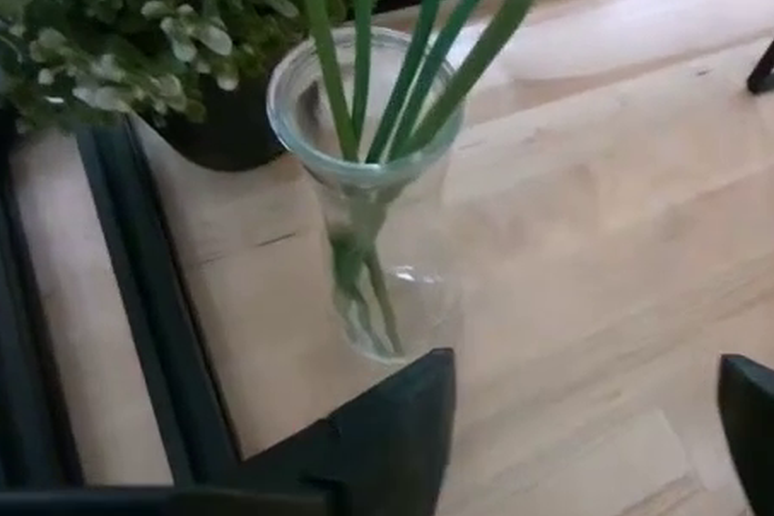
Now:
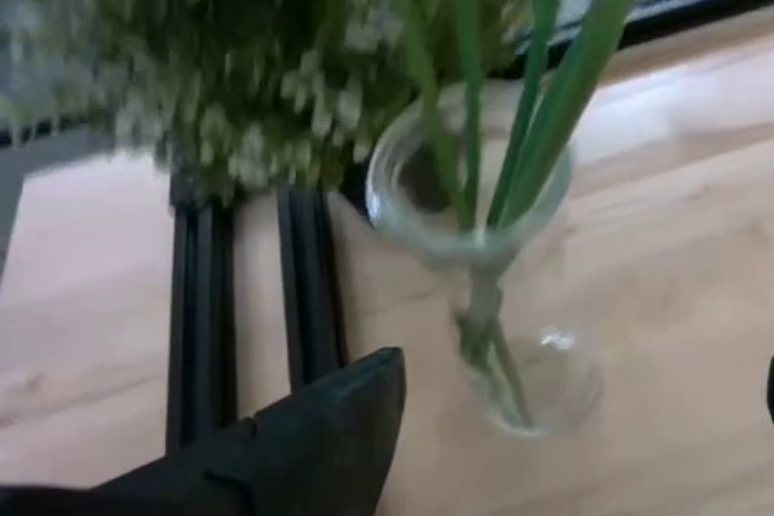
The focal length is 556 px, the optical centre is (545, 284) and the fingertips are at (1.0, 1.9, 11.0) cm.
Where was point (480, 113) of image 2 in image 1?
[369, 51]
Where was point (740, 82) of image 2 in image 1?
[559, 37]
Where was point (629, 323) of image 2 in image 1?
[482, 253]
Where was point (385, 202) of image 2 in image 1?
[286, 128]
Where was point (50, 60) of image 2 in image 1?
out of view
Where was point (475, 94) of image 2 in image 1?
[367, 30]
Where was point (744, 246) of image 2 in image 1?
[573, 184]
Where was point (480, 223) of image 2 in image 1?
[362, 156]
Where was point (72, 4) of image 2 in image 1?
out of view
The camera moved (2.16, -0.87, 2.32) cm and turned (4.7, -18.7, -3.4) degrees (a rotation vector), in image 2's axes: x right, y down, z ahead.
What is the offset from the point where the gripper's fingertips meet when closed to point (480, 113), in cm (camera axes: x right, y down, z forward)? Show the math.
Match in image 1: (369, 51)
Lens distortion: small
Corrected for the turn = (369, 51) rotated by (-4.7, 18.7, 3.4) degrees = (570, 108)
Shift in x = 570 − 480 = 90 px
Pixels from centre = 570 − 545 = 25 px
Depth = (focal length × move right − pixels from centre × move ahead) ÷ shift = (556 × 2.16 − 25 × 2.32) ÷ 90 = (1200.96 − 58) ÷ 90 = 1142.96 ÷ 90 = 12.7 cm
Right of the camera = (x − centre x) × depth ÷ focal length = (480 − 545) × 12.7 ÷ 556 = -1.5 cm
Down from the camera = (y − centre y) × depth ÷ focal length = (113 − 284) × 12.7 ÷ 556 = -3.9 cm
Offset = (right, down, depth) − fingertips = (-1.5, -3.9, 12.7) − (1.0, 1.9, 11.0) = (-2.5, -5.8, 1.7) cm
Between the fingers? no
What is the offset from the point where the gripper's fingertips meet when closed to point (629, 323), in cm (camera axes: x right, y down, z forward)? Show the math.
Match in image 1: (482, 253)
Lens distortion: small
Corrected for the turn = (482, 253) rotated by (-4.7, 18.7, 3.4) degrees = (666, 301)
Shift in x = 666 − 629 = 37 px
Pixels from centre = 666 − 545 = 121 px
Depth = (focal length × move right − pixels from centre × move ahead) ÷ shift = (556 × 2.16 − 121 × 2.32) ÷ 37 = (1200.96 − 280.72) ÷ 37 = 920.24 ÷ 37 = 24.9 cm
Right of the camera = (x − centre x) × depth ÷ focal length = (629 − 545) × 24.9 ÷ 556 = 3.8 cm
Down from the camera = (y − centre y) × depth ÷ focal length = (323 − 284) × 24.9 ÷ 556 = 1.7 cm
Offset = (right, down, depth) − fingertips = (3.8, 1.7, 24.9) − (1.0, 1.9, 11.0) = (2.8, -0.2, 13.9) cm
Between the fingers? no
